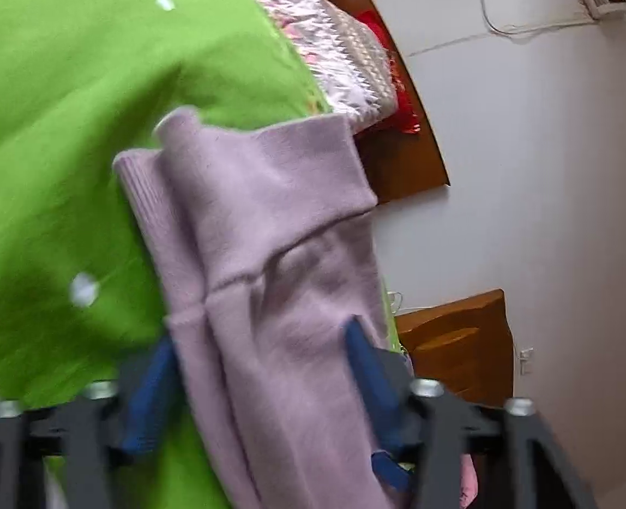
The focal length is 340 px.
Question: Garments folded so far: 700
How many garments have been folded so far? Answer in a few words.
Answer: 700 garments

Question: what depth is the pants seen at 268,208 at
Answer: about 142 mm

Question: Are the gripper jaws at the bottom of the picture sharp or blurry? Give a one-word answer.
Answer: Blurry

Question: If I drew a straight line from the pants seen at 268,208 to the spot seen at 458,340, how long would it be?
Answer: about 1696 mm

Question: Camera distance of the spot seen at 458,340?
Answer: about 1580 mm

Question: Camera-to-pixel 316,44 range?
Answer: about 999 mm

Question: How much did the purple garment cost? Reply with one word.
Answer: Unknown

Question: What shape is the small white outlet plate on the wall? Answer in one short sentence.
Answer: It is roughly rectangular.

